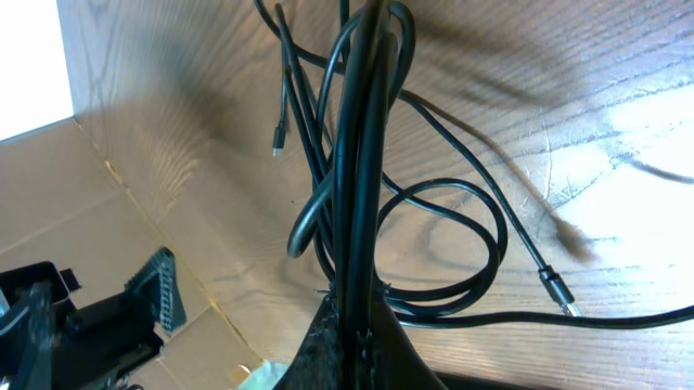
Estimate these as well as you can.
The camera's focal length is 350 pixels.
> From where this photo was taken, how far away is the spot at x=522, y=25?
Approximately 17.8 centimeters.
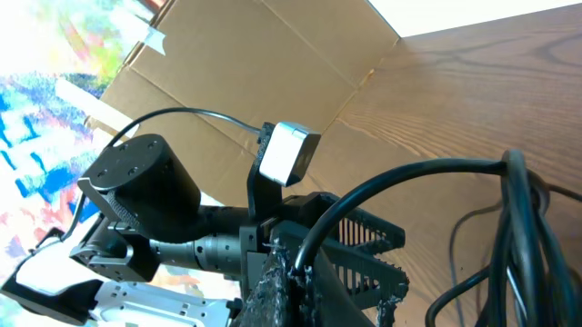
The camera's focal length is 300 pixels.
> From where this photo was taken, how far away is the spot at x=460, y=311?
Approximately 36.2 centimeters.
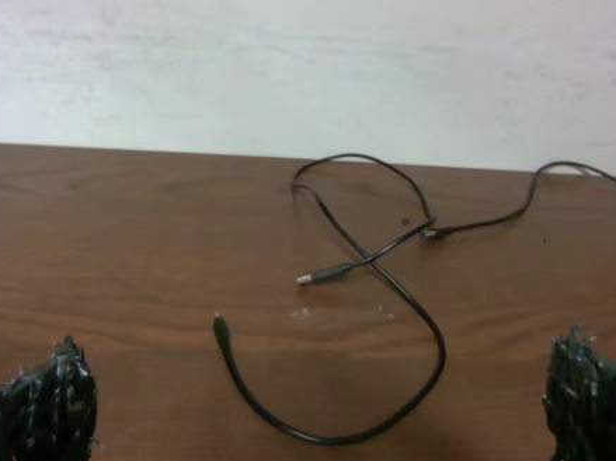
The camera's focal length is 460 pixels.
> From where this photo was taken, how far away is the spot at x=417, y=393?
Approximately 29.8 centimeters.
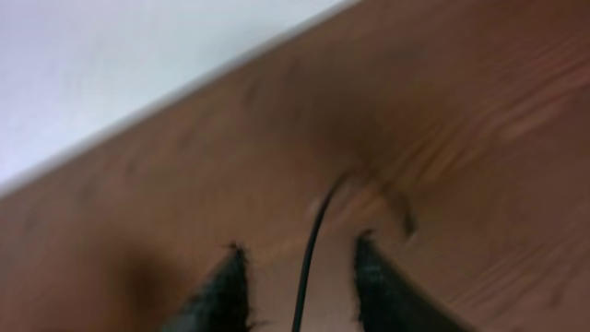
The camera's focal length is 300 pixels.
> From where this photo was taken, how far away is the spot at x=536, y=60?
Approximately 41.9 centimeters.
